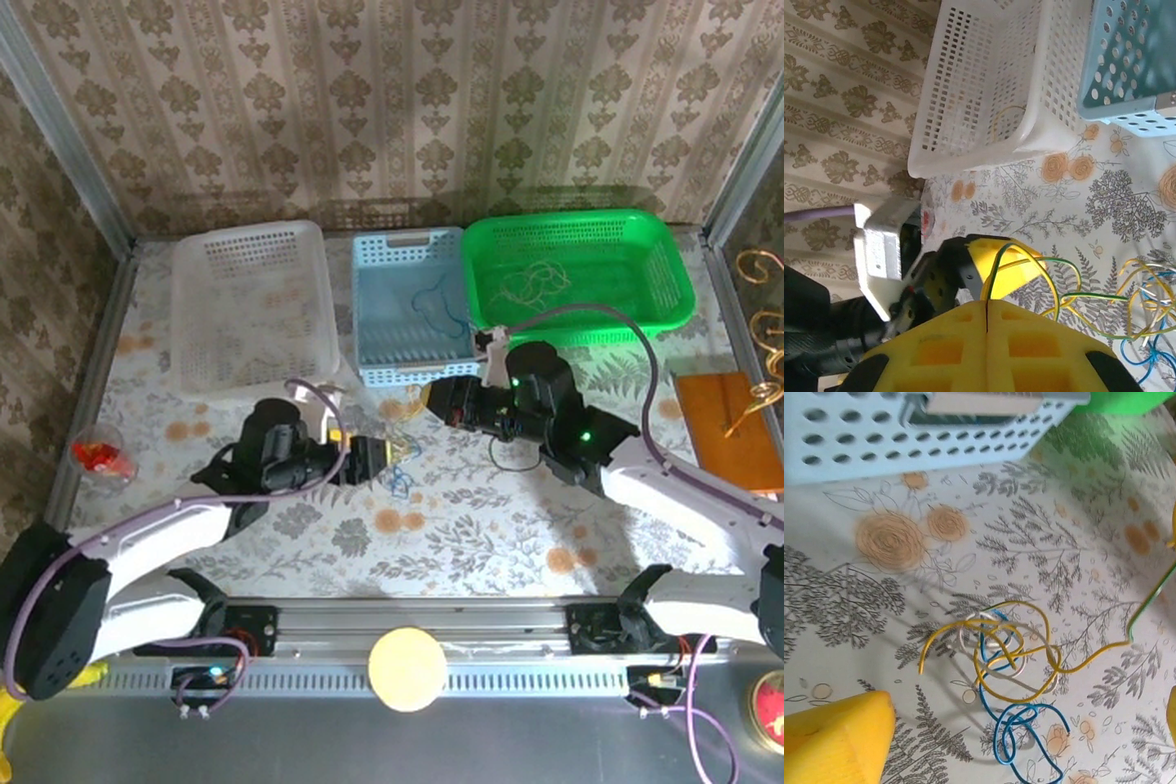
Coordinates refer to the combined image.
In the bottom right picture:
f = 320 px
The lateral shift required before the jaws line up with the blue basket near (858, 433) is 8.5 centimetres to the left.
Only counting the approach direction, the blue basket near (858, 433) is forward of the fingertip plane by 10.7 centimetres.
